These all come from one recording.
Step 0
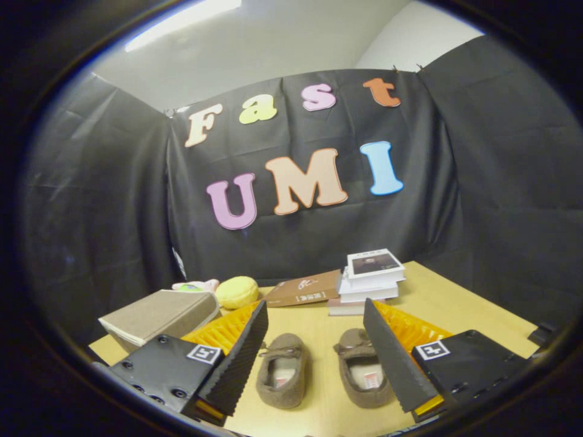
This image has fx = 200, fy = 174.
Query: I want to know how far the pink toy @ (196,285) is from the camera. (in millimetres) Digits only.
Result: 712
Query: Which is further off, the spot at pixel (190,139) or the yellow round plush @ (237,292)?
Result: spot at pixel (190,139)
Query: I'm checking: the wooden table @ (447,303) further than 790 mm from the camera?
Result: nope
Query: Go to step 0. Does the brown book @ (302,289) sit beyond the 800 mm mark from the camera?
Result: nope
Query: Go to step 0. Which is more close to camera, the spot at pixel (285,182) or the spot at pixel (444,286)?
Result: spot at pixel (444,286)
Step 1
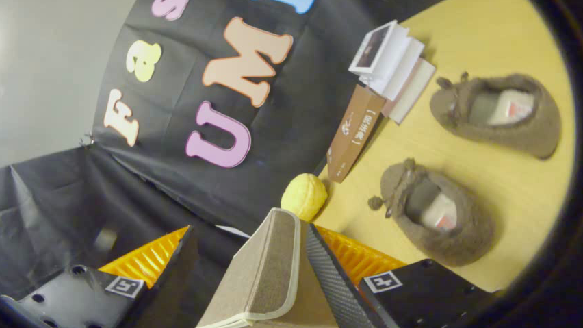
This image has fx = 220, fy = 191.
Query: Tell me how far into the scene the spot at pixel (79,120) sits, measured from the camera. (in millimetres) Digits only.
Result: 1013
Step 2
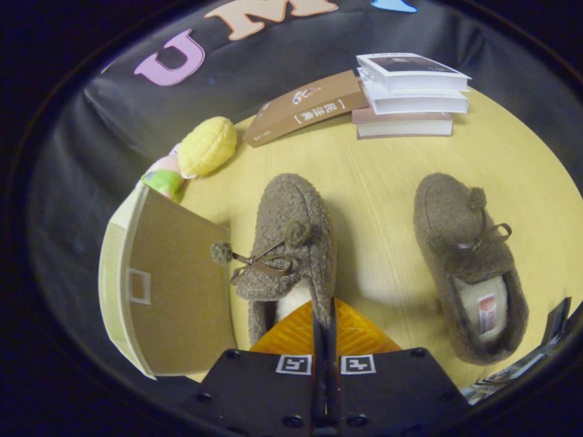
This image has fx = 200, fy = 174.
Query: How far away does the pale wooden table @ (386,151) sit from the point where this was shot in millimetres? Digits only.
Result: 277
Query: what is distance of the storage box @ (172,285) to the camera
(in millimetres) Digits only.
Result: 194
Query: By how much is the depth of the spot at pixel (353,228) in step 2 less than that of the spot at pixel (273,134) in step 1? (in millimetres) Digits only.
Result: 769
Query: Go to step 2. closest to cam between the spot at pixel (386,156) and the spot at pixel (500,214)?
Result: spot at pixel (500,214)
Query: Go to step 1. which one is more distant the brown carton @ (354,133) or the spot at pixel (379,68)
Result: brown carton @ (354,133)
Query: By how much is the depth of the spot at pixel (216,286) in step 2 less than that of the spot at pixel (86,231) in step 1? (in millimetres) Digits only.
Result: 312
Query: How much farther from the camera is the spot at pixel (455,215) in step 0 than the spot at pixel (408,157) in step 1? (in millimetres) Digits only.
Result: 415
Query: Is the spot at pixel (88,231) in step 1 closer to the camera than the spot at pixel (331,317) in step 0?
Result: nope
